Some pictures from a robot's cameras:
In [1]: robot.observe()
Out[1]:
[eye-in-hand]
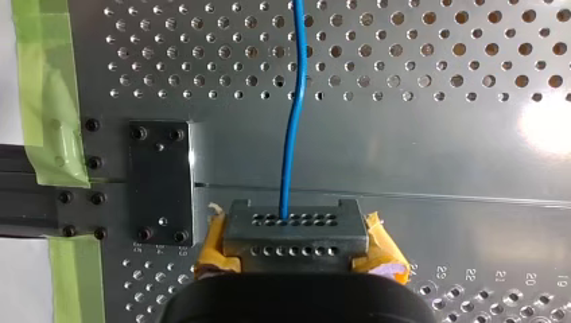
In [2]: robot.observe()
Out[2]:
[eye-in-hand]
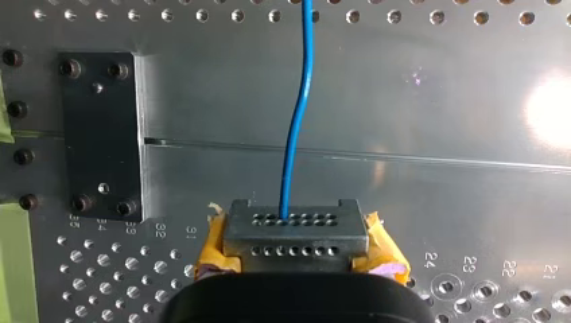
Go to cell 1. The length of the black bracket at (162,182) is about 10 centimeters.
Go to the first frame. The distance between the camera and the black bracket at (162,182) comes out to 32 centimeters.
